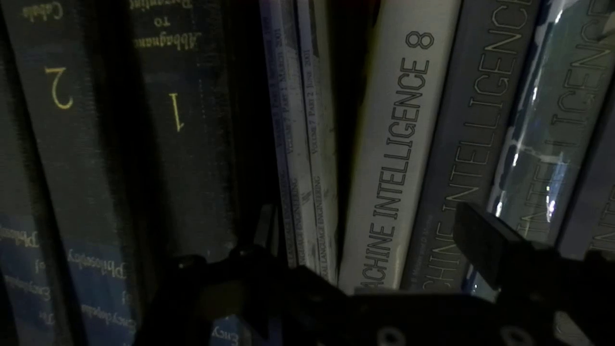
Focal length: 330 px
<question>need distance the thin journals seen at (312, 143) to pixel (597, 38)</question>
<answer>It comes to 15.0cm.</answer>
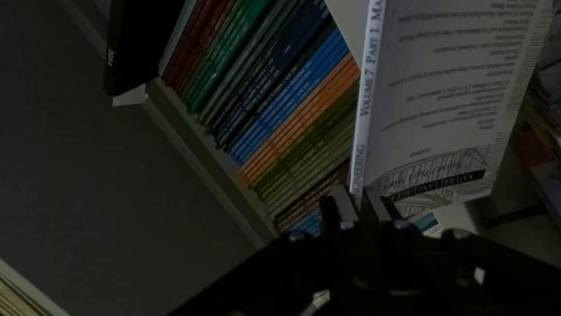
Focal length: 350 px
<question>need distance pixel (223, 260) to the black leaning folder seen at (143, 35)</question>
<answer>It comes to 40.9cm.</answer>
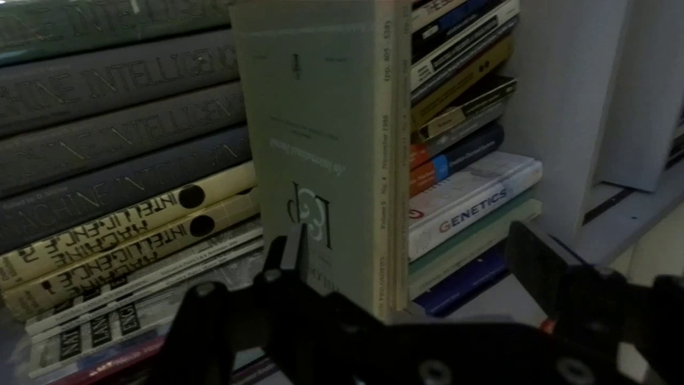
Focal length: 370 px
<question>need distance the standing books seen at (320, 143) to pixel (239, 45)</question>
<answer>It comes to 12.2cm.</answer>
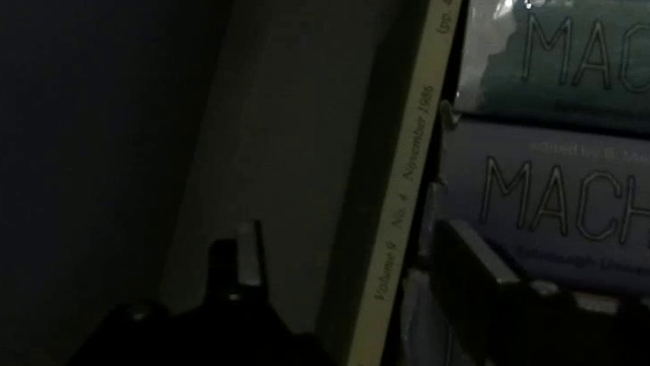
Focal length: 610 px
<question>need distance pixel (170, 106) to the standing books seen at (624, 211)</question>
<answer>It comes to 17.8cm.</answer>
